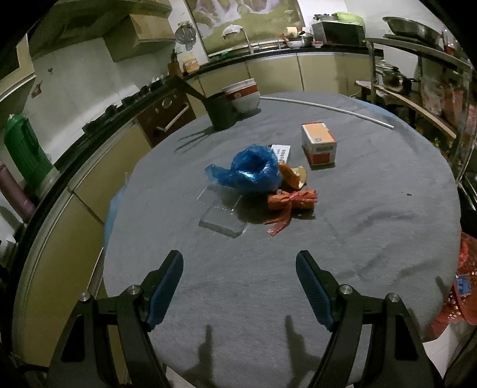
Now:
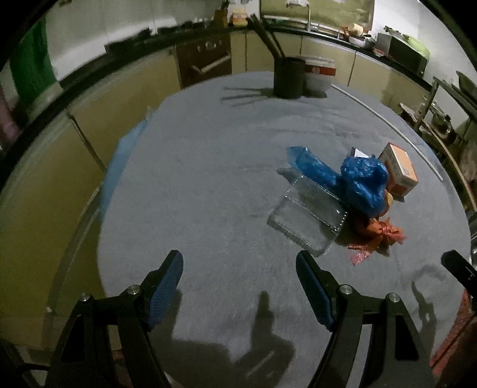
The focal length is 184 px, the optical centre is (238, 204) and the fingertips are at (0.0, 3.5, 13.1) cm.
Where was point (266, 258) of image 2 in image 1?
[197, 248]
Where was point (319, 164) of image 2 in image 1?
[223, 171]
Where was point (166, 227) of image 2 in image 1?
[138, 249]
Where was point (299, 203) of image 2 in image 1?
[219, 207]
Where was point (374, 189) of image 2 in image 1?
[256, 168]
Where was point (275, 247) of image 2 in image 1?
[203, 239]
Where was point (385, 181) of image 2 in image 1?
[271, 158]
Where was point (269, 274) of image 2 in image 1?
[199, 258]
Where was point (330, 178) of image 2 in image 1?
[227, 178]
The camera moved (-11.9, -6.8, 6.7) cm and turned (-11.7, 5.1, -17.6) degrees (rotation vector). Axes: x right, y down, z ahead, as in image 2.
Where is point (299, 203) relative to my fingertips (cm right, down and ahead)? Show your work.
Match in image 1: (219, 207)
Lens distortion: small
Corrected for the turn = (219, 207) rotated by (11.7, -5.1, 17.6) degrees = (208, 161)
Shift in x = 208 - 299 = -91 px
Pixels from centre = 208 - 238 = -30 px
Depth = (focal length × move right - pixels from centre × move ahead) / shift = (184 × (-11.9) - (-30) × 6.7) / (-91) = (-2189.6 - (-201)) / (-91) = -1988.6 / (-91) = 21.9 cm
Right of the camera ≈ 7.6 cm
Down from the camera ≈ -0.1 cm
From the fingertips = (right, down, depth) - fingertips = (7.6, -0.1, 21.9) - (0.0, 3.5, 13.1) = (7.6, -3.6, 8.8) cm
Between the fingers? no
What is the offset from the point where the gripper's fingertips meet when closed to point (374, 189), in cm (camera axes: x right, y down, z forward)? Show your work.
Match in image 1: (256, 168)
Lens distortion: too large to triangulate
Estimated depth ≈ 15.4 cm
Right of the camera ≈ 14.5 cm
Down from the camera ≈ -1.7 cm
From the fingertips = (right, down, depth) - fingertips = (14.5, -1.7, 15.4) - (0.0, 3.5, 13.1) = (14.5, -5.2, 2.3) cm
Between the fingers? no
